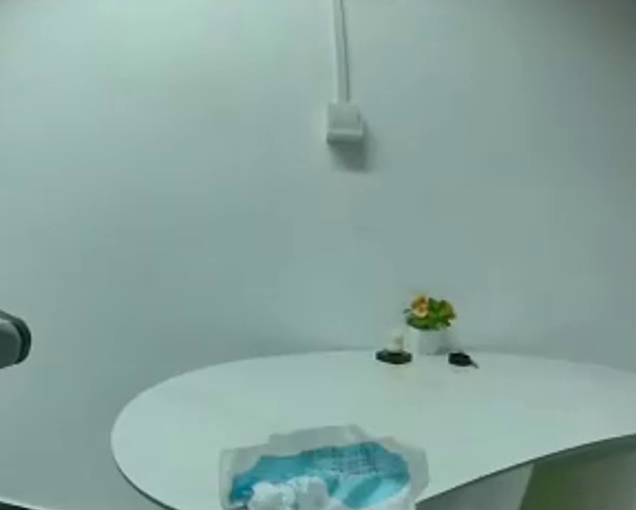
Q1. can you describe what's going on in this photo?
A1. a white table with a curved edge stands in front of a plain pale wall. a little potted plant with yellow-orange flowers sits near the back with a couple of small dark items beside it, and there's a blue and white package-like thing at the front. a white box with a strip running up from it is mounted on the wall, and part of a dark rounded object pokes in from the left.

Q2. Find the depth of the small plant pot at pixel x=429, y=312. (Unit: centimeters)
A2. 77.5

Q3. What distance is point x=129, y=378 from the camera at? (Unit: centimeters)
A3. 79.1

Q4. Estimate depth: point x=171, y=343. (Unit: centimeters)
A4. 80.3

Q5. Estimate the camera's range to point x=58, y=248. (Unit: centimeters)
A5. 80.0

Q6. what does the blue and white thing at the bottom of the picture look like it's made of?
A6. it looks like thin, crinkly plastic, maybe with something soft and white inside.

